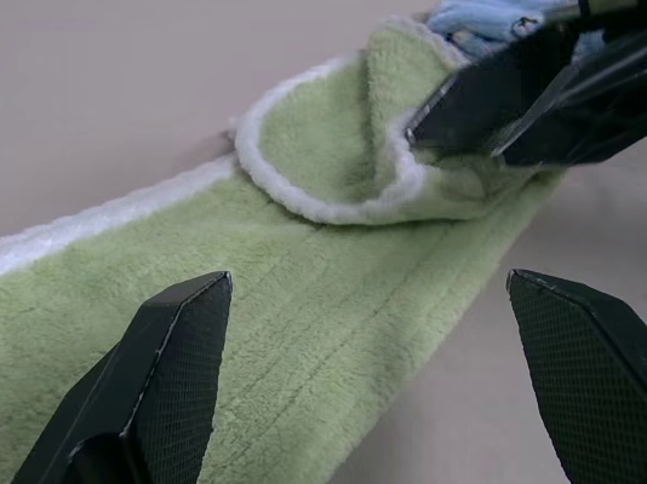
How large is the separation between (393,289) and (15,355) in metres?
0.11

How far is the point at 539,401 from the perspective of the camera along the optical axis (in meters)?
0.09

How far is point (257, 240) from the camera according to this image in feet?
0.52

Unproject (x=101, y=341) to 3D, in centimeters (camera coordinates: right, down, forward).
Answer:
(-5.7, 2.6, 12.2)

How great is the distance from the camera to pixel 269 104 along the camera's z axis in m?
0.20

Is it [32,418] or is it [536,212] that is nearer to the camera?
[32,418]

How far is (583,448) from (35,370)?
118mm

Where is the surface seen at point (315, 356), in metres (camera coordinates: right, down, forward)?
(-0.002, 0.032, 0.135)

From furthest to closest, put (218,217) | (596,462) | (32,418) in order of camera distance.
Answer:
(218,217) → (32,418) → (596,462)

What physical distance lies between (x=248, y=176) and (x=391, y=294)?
0.07 meters

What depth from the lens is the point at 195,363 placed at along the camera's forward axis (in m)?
0.08

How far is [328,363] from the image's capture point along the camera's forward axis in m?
0.14

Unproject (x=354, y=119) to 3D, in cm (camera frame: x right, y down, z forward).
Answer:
(1.4, -5.5, 21.4)

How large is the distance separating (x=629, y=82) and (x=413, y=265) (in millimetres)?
84

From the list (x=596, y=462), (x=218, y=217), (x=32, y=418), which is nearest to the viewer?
(x=596, y=462)

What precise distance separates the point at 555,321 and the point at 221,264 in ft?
0.32

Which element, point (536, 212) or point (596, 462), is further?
point (536, 212)

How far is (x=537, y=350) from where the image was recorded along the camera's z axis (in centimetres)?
9.1

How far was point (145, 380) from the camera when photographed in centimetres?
6.3

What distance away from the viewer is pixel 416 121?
0.17 meters

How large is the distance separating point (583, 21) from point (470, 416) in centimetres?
13.4

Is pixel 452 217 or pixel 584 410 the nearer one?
pixel 584 410

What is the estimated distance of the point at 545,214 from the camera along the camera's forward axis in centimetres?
21.5
